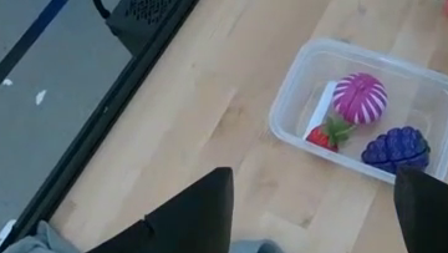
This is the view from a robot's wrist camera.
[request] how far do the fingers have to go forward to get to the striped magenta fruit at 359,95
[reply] 293 mm.
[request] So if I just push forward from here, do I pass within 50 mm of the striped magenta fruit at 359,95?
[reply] No.
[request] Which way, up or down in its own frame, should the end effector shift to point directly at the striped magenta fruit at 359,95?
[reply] Down.
